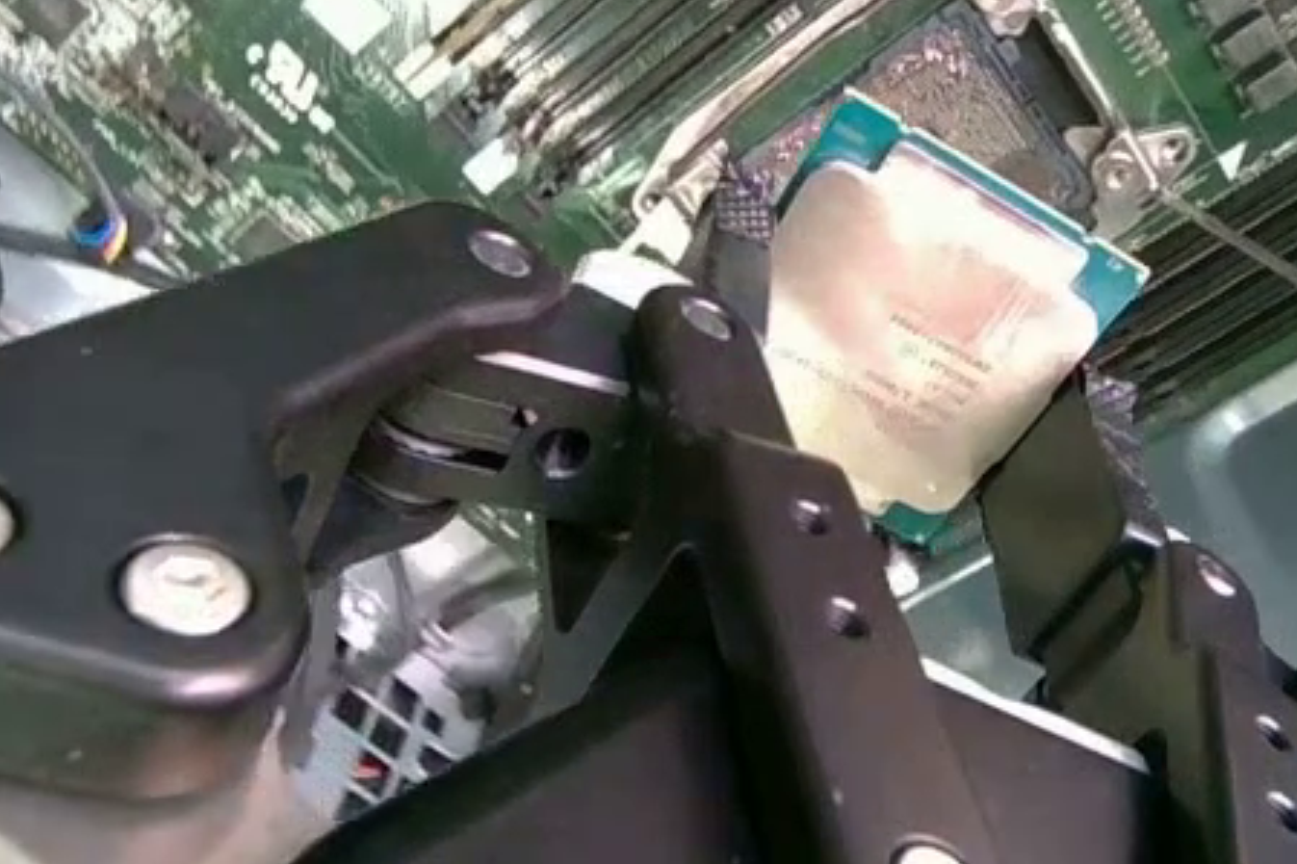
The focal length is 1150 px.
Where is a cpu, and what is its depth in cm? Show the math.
Location: (963, 310)
Opposite edges: (772, 240), (1037, 410)
Size in the image = sqrt((1037 - 772)^2 + (410 - 240)^2) = 315 px
True size: about 4.2 cm
Depth = focal length * true size / size in the image = 1150 * 4.2 / 315 = 15.3 cm
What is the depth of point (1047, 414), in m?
0.15
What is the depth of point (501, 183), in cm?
22.4
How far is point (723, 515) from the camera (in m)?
0.08
